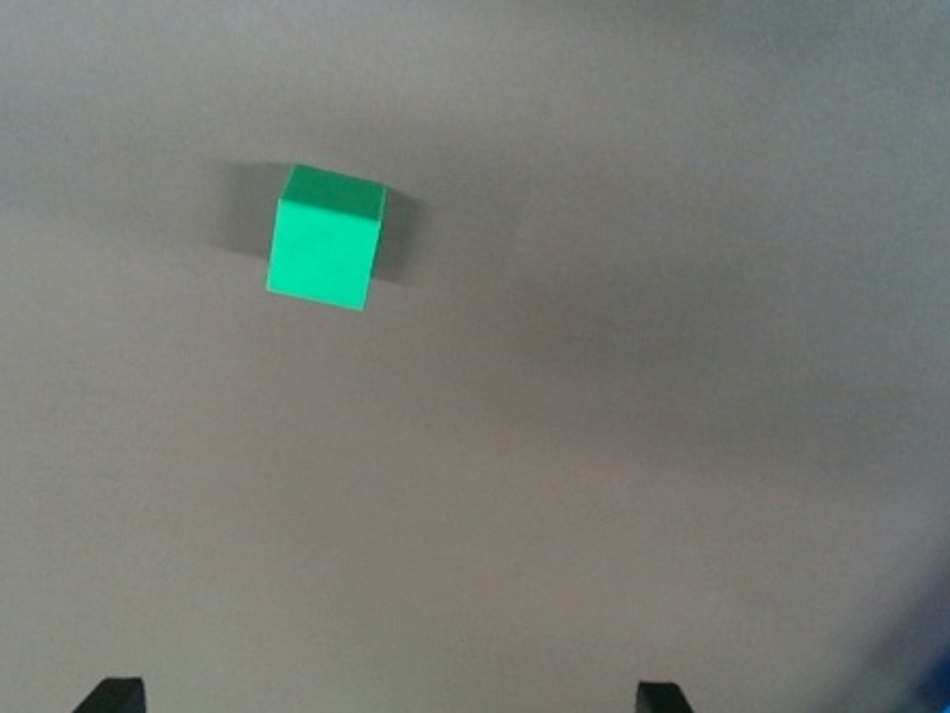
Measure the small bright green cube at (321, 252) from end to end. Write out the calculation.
Real size ~ 4.6 cm
Endpoints: (311, 298), (339, 175)
Size in the image = sqrt((339 - 311)**2 + (298 - 175)**2) = 126 px
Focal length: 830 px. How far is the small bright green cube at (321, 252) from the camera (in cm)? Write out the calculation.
Depth = focal length * real size / size in the image = 830 * 4.6 / 126 = 30.3 cm
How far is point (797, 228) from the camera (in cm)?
31.0
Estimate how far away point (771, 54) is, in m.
0.274
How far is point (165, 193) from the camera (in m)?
0.306
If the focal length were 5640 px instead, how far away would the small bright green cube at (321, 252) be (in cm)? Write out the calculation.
Depth = focal length * real size / size in the image = 5640 * 4.6 / 126 = 205.9 cm
